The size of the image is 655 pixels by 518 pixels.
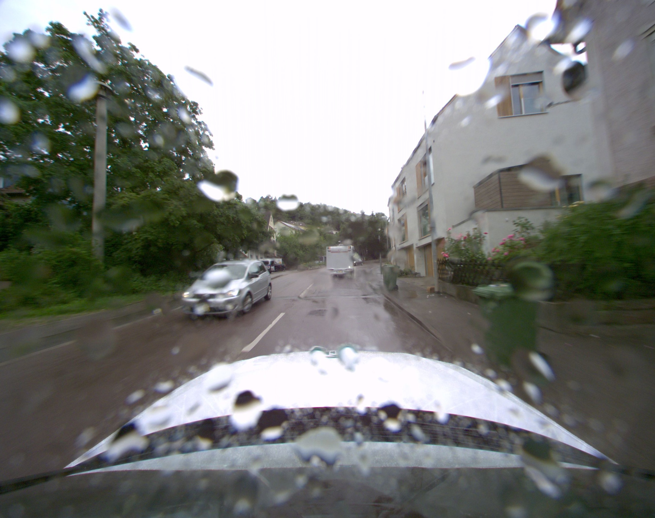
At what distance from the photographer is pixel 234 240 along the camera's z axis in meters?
13.5

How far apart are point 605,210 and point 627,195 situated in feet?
1.24

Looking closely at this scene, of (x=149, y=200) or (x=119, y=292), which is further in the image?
(x=149, y=200)

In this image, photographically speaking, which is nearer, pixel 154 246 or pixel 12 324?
pixel 12 324

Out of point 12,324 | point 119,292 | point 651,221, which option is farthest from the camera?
point 119,292

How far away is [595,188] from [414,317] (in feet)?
14.8

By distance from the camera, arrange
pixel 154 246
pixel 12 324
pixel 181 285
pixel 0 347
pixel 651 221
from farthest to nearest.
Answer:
pixel 181 285 > pixel 154 246 > pixel 12 324 > pixel 0 347 > pixel 651 221

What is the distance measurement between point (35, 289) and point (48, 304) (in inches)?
30.7

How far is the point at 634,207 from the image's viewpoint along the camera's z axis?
14.6ft

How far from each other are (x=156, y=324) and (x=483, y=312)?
23.2 ft

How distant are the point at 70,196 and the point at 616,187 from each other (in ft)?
71.8

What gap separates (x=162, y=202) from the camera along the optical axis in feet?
36.5

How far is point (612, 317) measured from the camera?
4.20m

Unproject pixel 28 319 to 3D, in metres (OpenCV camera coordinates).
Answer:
(-8.38, 1.69, 6.75)

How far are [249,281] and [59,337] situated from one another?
13.5 ft

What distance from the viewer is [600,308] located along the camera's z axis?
4.31m

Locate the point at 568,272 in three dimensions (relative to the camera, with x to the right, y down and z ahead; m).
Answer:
(4.26, 0.27, 4.42)

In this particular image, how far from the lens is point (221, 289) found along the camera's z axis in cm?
701

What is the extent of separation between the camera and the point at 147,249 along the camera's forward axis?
38.4 feet

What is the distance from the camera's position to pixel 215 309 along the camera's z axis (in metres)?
6.87

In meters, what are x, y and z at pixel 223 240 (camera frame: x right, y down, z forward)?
(-6.19, -0.96, 13.97)

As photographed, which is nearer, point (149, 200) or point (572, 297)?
point (572, 297)

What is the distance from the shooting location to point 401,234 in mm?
23109
